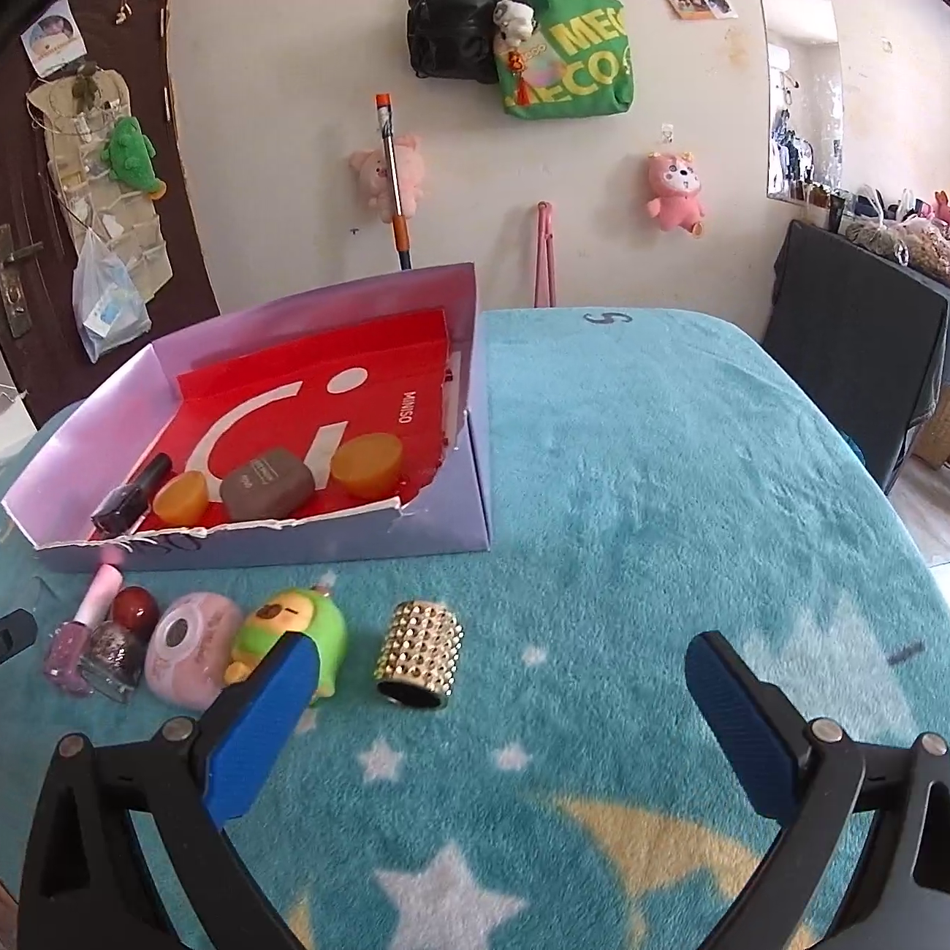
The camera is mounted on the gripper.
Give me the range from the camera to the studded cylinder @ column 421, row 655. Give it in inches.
5.1 in.
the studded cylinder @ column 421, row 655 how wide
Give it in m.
0.025 m.
